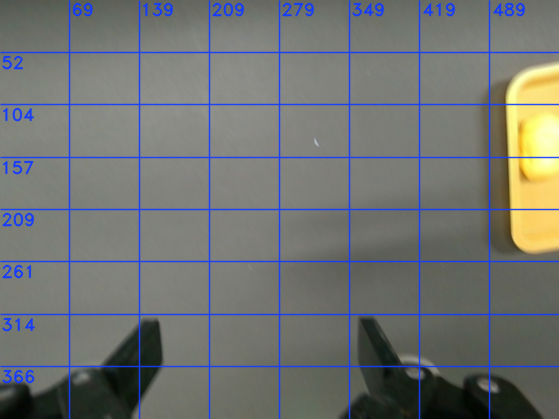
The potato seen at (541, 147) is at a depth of 45.5 centimetres.
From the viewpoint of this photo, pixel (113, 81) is 48.6 centimetres away.
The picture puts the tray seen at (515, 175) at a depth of 47.9 centimetres.
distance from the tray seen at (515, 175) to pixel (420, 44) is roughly 22.9 centimetres
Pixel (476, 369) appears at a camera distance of 56.5 centimetres.
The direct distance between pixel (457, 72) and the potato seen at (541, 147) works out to 15.2 centimetres.
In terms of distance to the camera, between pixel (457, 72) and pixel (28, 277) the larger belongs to pixel (28, 277).
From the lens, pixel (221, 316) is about 55.5 centimetres away.
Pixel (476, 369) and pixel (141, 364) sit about 61.5 centimetres from each other.
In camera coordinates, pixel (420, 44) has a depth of 46.9 centimetres.
